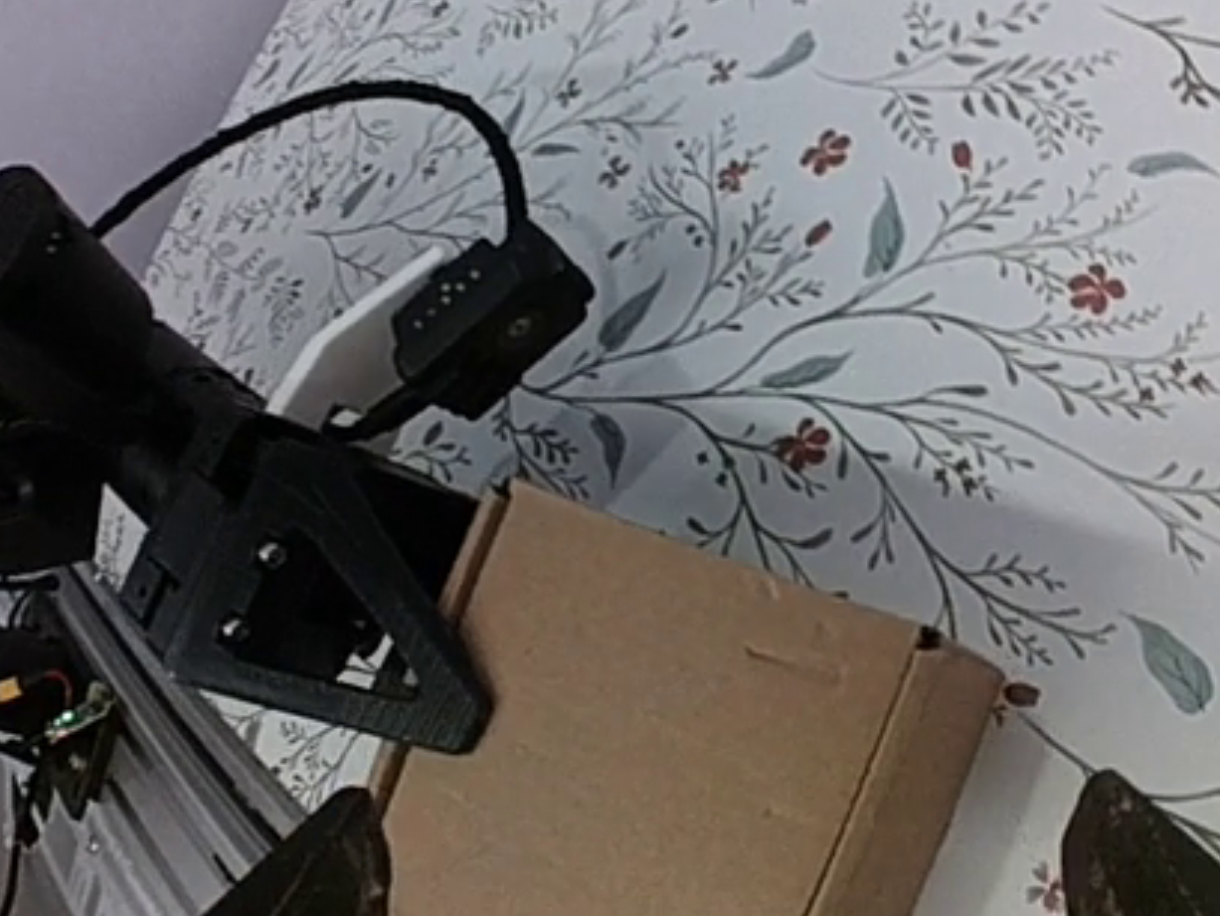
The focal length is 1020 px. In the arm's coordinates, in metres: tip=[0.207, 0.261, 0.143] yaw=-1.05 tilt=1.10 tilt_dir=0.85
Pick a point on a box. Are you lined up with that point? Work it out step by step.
Box: pixel (684, 842)
Where the gripper would land if lowered straight down: (1062, 844)
Gap right in the image ≈ -0.055 m
Gap up in the image ≈ 0.005 m
Image right, in the arm's axes = (cos(yaw), sin(yaw)) = (cos(-1.05), sin(-1.05)) = (0.498, -0.867)
Image up, in the arm's axes = (-sin(yaw), cos(yaw)) = (0.867, 0.498)
Move = gap right × image right + gap up × image up = -0.055 × (0.498, -0.867) + 0.005 × (0.867, 0.498) = (-0.023, 0.050) m
Goal = tip + move = (0.207, 0.261) + (-0.023, 0.050) = (0.184, 0.311) m
Distance to move = √((-0.023)² + 0.050²) = 0.055 m
Lined up (within 0.02 m)? 0.055 ≥ 0.02, so no
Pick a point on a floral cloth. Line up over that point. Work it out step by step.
Floral cloth: pixel (1069, 55)
Where the gripper would land if lowered straight down: (1062, 844)
Gap right in the image ≈ 0.043 m
Gap up in the image ≈ 0.205 m
Image right, in the arm's axes = (cos(yaw), sin(yaw)) = (cos(-1.05), sin(-1.05)) = (0.498, -0.867)
Image up, in the arm's axes = (-sin(yaw), cos(yaw)) = (0.867, 0.498)
Move = gap right × image right + gap up × image up = 0.043 × (0.498, -0.867) + 0.205 × (0.867, 0.498) = (0.199, 0.065) m
Goal = tip + move = (0.207, 0.261) + (0.199, 0.065) = (0.406, 0.326) m
Distance to move = √(0.199² + 0.065²) = 0.209 m
Already lined up (within 0.02 m)? 0.209 ≥ 0.02, so no
